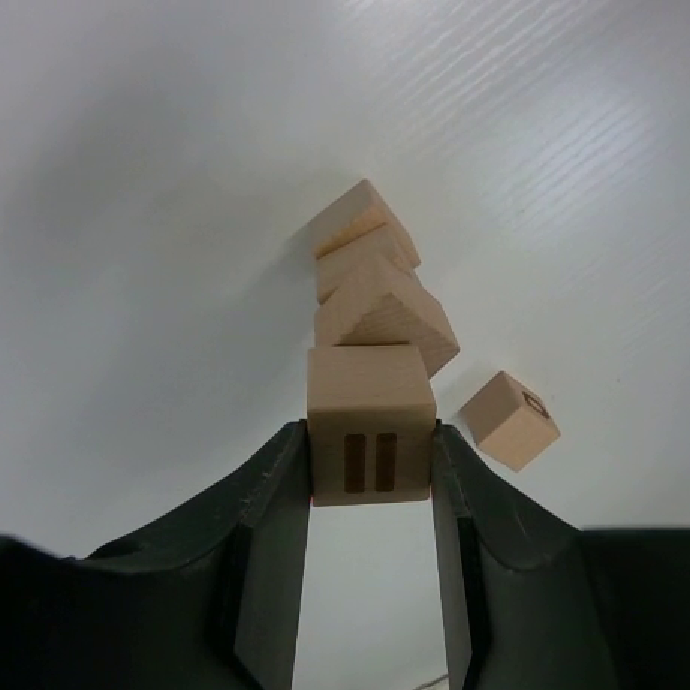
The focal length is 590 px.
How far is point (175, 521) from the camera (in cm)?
8.4
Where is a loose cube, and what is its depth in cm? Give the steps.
Location: (509, 421)
Opposite edges: (478, 390), (538, 455)
Size in the image = sqrt((538 - 478)^2 + (455 - 390)^2) = 88 px
True size: about 4.1 cm
Depth = focal length * true size / size in the image = 590 * 4.1 / 88 = 27.5 cm
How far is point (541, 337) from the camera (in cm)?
27.7
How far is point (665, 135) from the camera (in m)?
0.232
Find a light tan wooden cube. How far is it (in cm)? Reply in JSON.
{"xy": [371, 431], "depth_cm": 13.7}
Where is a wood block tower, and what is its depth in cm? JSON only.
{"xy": [371, 279], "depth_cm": 16.4}
